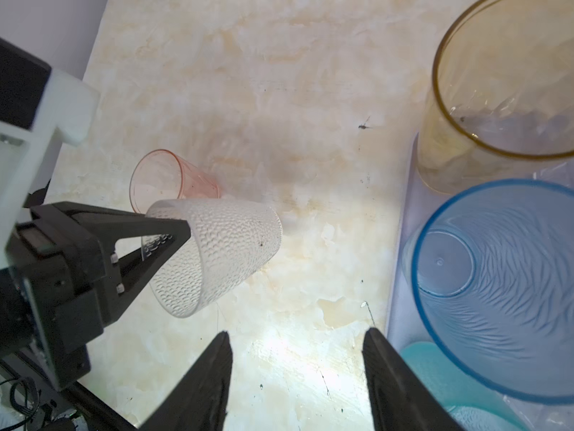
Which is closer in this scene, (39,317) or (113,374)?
(39,317)

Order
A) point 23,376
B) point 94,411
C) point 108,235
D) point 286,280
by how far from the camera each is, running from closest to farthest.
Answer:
1. point 108,235
2. point 286,280
3. point 94,411
4. point 23,376

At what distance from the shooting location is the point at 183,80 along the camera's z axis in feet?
1.221

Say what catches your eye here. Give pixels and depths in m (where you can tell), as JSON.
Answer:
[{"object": "tray", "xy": [396, 261], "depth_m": 0.240}, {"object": "blue glass", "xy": [521, 291]}, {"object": "amber glass", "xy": [536, 74]}]

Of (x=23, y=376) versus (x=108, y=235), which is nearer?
(x=108, y=235)

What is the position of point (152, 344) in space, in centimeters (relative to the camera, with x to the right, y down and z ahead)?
(-17.8, 16.0, 33.7)

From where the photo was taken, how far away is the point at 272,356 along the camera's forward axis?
0.909ft

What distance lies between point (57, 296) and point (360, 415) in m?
0.260

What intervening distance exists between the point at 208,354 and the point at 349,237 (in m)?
0.201

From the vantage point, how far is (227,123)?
1.095 ft

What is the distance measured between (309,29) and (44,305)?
35.3 centimetres

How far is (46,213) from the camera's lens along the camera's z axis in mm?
144

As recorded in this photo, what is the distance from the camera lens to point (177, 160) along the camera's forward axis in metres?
0.253

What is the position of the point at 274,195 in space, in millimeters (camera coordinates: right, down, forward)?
(-15, -23, 296)

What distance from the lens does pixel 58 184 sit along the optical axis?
451 mm

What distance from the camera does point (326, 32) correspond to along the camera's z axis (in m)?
0.295

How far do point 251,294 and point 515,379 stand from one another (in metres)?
0.239

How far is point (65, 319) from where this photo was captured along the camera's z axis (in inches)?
4.53
